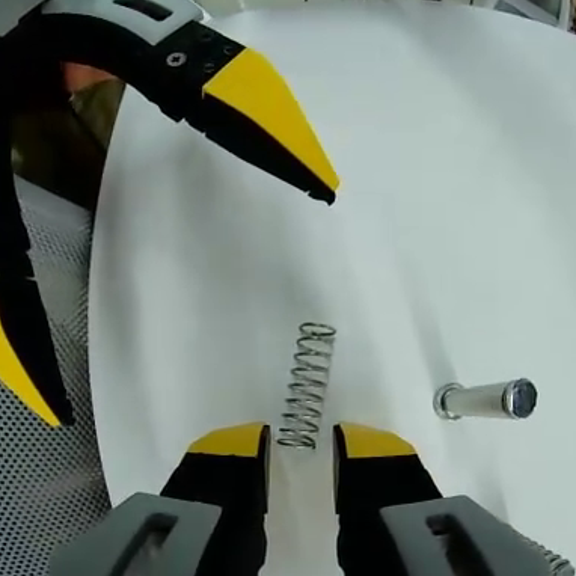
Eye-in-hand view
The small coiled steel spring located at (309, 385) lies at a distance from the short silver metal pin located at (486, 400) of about seven centimetres.
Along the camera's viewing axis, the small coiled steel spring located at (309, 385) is thirteen centimetres out.
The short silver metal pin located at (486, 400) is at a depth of eight centimetres.
